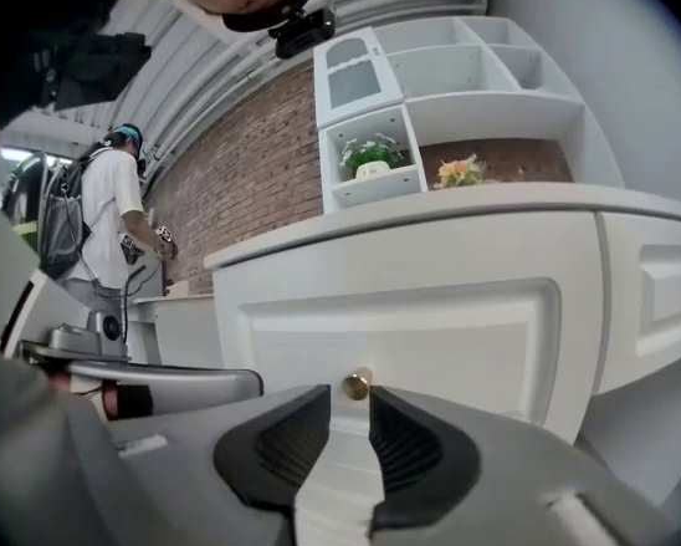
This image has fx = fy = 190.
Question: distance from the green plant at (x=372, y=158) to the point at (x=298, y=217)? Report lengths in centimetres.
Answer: roughly 52.2 cm

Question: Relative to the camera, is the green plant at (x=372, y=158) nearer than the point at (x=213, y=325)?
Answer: yes

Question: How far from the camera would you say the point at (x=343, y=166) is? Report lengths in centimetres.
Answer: roughly 58.3 cm

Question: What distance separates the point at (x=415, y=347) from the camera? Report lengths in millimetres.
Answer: roughly 110 mm

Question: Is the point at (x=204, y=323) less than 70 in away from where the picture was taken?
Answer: yes

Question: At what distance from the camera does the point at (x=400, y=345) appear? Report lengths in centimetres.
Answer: roughly 11.4 cm

